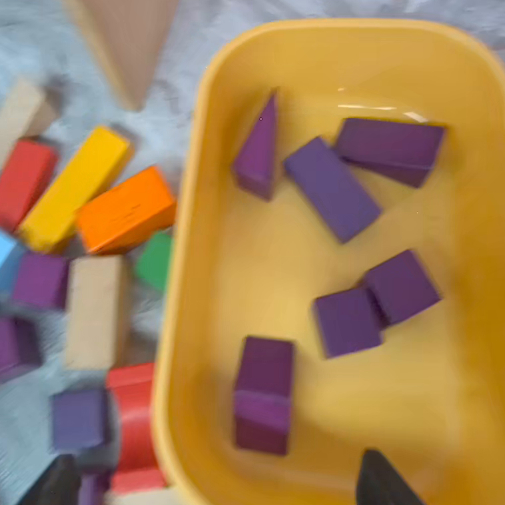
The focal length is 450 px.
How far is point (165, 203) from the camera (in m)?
0.274
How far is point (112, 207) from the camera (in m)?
0.278
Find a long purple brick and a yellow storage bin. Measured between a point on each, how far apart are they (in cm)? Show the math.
Long purple brick: at (345, 206), depth ≈ 26.8 cm
Yellow storage bin: at (443, 398), depth ≈ 24.2 cm
Offset across the image ≈ 10.7 cm
Depth offset = 26.8 − 24.2 = 2.6 cm
Distance = √(offset across the image² + depth offset²) = √(10.7² + 2.6²) = 11.0 cm
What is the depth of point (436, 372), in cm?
24.8
